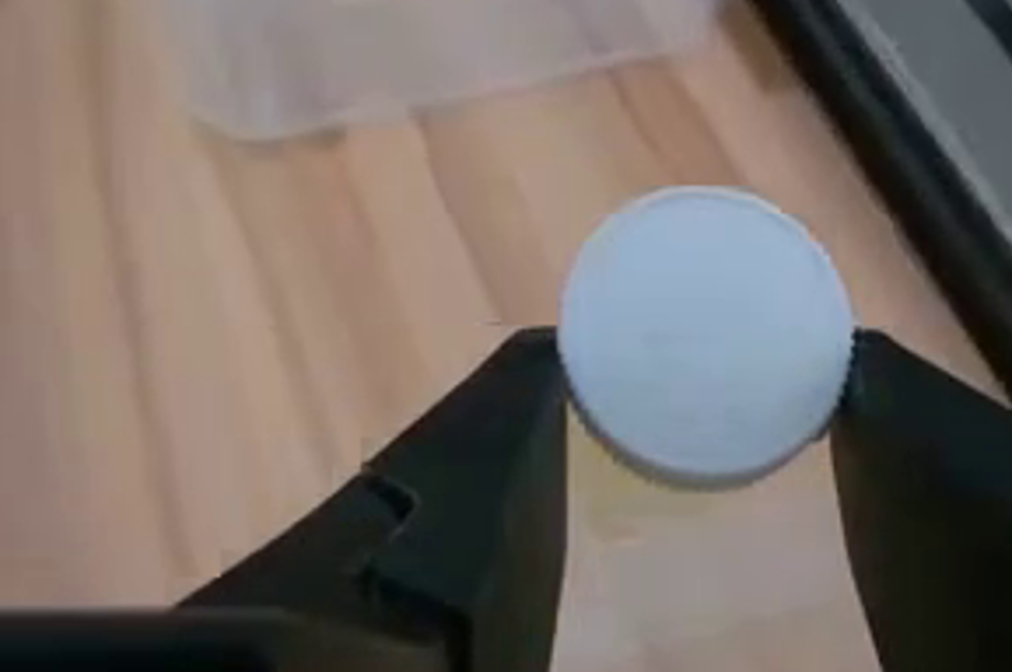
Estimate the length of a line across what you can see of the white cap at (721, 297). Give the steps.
Actual span ≈ 2.8 cm
Edge pixels: (636, 467), (770, 201)
Span in the image = √((770 - 636)² + (467 - 201)²) = 298 px
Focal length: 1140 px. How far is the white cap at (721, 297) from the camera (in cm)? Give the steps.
Depth = focal length × actual span / span in the image = 1140 × 2.8 / 298 = 10.7 cm
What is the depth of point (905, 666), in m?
0.087
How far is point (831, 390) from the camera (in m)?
0.102
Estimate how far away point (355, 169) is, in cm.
33.6
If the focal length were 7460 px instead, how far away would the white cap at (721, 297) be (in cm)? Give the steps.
Depth = focal length × actual span / span in the image = 7460 × 2.8 / 298 = 70.1 cm
